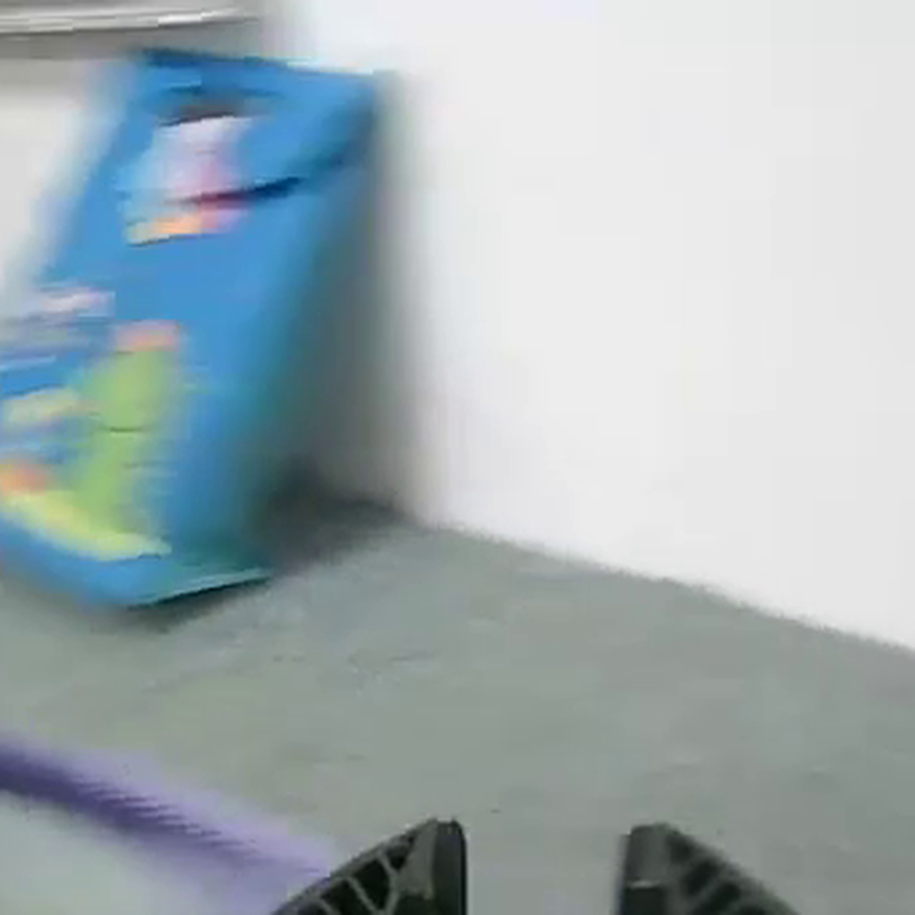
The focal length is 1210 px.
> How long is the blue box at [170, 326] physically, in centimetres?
Around 27.5 centimetres, longest side.
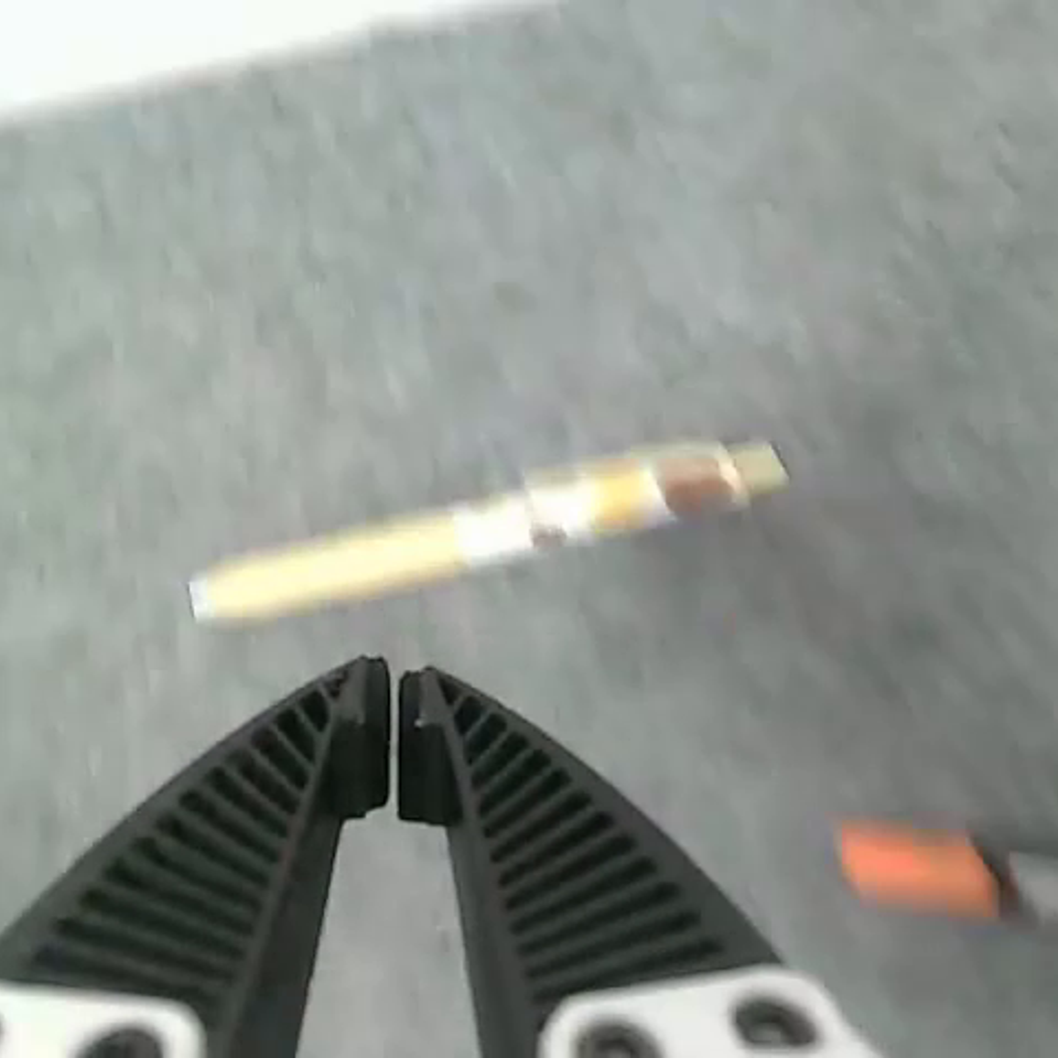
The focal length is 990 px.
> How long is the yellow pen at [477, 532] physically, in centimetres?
Around 15.5 centimetres, longest side.
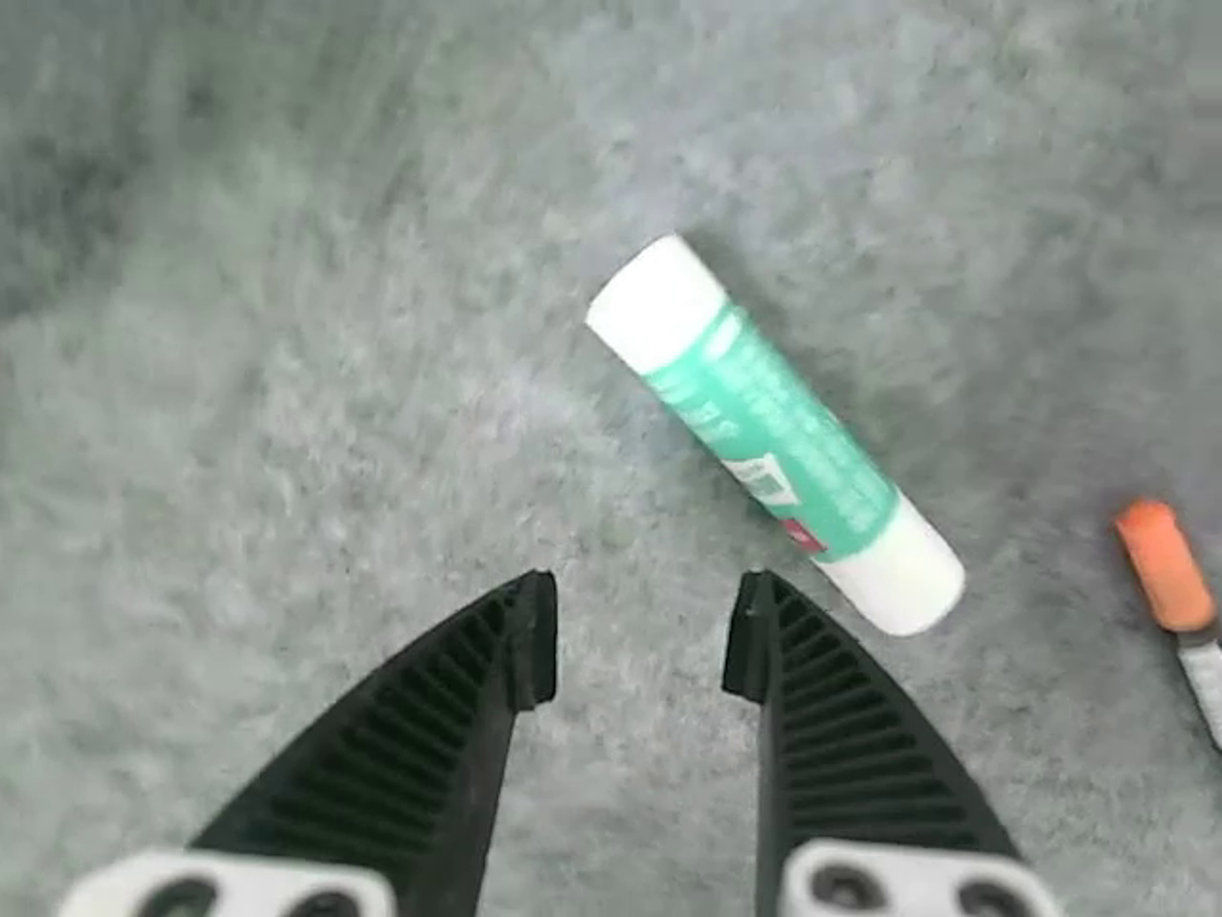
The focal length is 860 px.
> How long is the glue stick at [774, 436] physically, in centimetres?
Around 8.6 centimetres, longest side.
